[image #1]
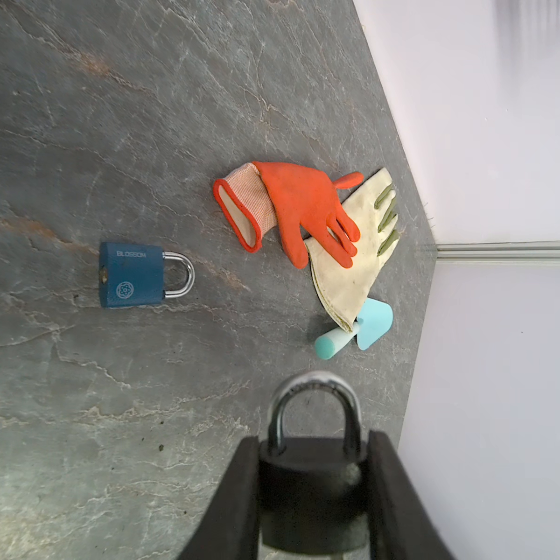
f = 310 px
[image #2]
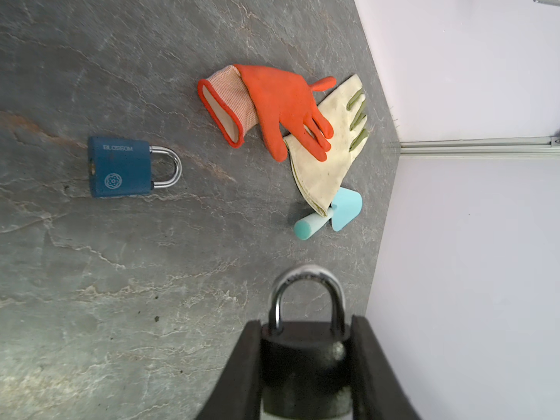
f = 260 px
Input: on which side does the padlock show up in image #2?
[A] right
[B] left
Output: B
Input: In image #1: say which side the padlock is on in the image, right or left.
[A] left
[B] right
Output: A
